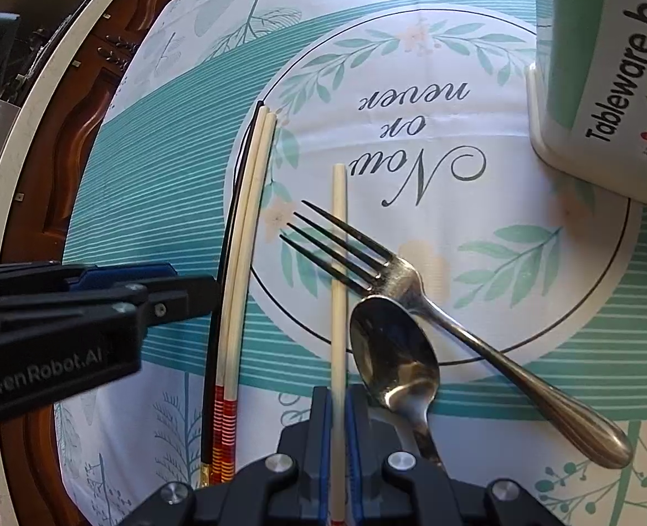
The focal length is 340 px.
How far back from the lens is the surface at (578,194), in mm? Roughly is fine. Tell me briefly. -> Around 99 mm.
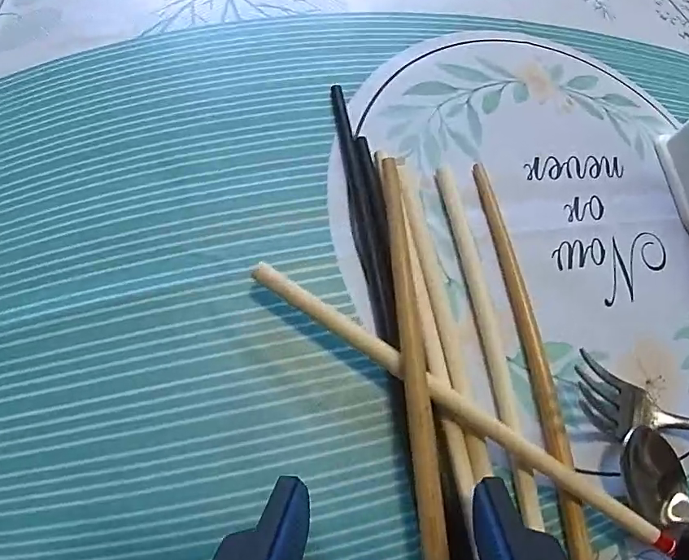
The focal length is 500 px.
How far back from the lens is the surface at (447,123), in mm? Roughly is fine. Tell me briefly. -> Around 175 mm.
